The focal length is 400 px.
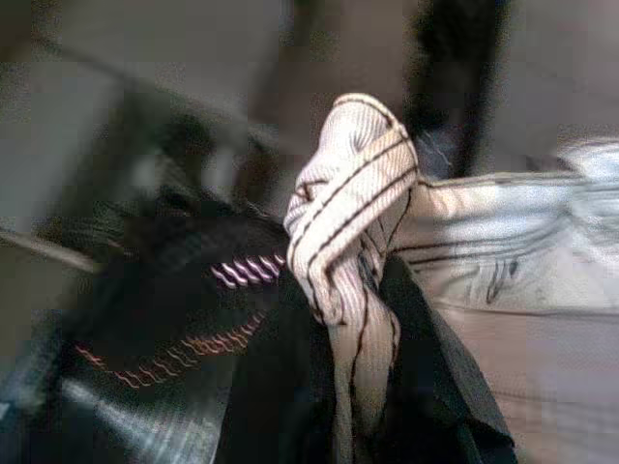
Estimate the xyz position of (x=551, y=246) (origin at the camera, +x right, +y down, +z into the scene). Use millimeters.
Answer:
(78, 4, 127)

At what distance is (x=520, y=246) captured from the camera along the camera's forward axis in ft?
0.398

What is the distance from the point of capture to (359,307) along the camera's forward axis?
0.202 feet

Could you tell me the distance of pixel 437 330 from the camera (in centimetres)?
6.3

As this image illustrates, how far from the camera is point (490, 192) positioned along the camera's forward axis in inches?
4.35

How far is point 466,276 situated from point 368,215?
70mm

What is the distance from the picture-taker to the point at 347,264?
2.54 inches

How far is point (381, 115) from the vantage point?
0.078 m

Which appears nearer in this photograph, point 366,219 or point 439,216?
point 366,219

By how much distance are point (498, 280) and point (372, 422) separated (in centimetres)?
7.9

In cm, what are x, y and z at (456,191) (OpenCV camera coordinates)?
(3.9, -1.2, 10.8)

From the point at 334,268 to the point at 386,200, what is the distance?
0.015 m

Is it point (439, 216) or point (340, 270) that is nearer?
point (340, 270)

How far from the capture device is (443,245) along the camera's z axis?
11.3 centimetres

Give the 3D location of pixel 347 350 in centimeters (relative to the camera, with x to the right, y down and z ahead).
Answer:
(0.5, 1.8, 6.1)

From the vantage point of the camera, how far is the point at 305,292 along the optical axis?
0.063 m

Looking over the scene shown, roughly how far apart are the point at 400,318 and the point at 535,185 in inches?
3.07

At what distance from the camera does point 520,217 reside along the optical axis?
0.116 meters

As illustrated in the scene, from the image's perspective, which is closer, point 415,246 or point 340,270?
point 340,270

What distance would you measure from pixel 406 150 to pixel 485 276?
0.068 metres

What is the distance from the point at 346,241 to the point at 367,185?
10 mm
